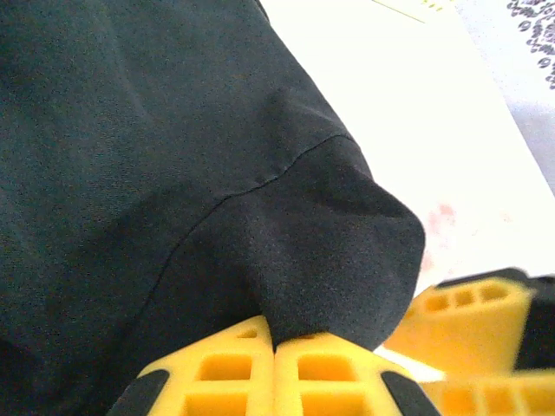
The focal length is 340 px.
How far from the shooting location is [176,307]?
10.3 cm

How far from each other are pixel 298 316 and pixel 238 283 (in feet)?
0.076

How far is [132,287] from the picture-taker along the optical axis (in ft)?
0.346

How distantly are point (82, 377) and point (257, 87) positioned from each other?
0.445ft

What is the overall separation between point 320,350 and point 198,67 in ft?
0.457

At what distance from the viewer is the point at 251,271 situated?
0.289ft

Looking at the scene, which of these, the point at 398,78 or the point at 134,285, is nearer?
the point at 134,285

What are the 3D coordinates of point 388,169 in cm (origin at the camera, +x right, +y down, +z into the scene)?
(9.7, -3.4, 28.1)

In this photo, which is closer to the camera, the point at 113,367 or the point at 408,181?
the point at 113,367

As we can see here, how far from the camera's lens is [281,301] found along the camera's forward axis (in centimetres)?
7.9

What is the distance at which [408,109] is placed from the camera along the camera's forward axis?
0.326m

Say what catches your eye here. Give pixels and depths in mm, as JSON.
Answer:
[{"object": "black t-shirt", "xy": [156, 156], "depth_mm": 126}]

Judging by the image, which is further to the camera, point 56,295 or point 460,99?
point 460,99

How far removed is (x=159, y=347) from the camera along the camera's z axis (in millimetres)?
100

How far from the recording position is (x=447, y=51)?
16.33 inches

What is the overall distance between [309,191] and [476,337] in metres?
0.103

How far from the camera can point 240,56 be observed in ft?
0.571

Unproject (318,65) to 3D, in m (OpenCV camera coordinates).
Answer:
(0.037, -0.116, 0.271)
